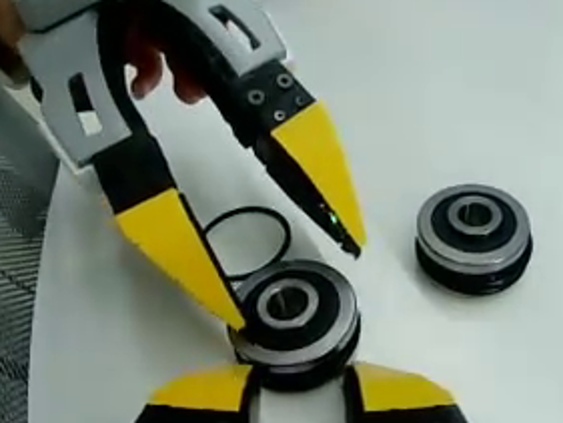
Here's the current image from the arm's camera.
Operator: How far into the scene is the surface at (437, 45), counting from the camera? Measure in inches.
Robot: 12.1 in
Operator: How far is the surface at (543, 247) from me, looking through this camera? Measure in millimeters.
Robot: 142 mm
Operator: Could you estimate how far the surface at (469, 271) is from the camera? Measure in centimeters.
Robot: 12.9 cm
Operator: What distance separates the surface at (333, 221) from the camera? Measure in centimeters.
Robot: 13.5 cm
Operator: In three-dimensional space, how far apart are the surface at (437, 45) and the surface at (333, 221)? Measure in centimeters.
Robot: 24.4 cm
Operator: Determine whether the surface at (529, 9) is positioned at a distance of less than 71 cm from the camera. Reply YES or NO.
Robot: YES
